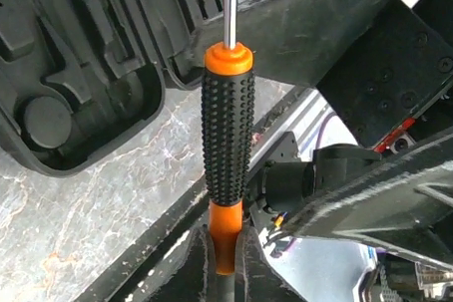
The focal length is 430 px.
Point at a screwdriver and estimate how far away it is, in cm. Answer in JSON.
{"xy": [227, 76], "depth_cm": 10.0}
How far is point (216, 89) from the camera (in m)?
0.103
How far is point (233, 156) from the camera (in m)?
0.114
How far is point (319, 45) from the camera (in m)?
0.169
